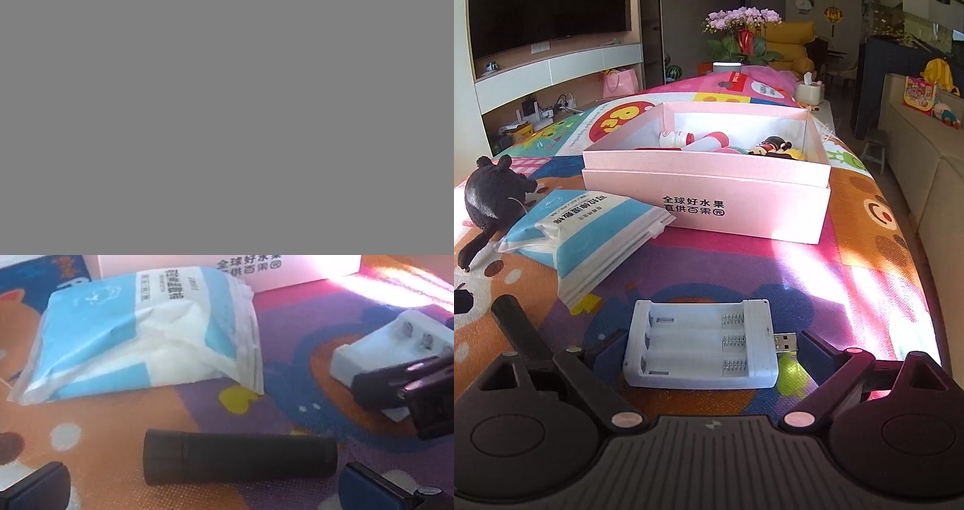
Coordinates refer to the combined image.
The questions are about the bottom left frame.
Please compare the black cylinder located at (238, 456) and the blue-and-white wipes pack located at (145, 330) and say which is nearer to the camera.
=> the black cylinder
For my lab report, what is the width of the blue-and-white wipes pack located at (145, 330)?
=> approximately 61 mm
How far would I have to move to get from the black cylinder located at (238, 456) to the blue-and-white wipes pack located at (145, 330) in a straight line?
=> approximately 72 mm
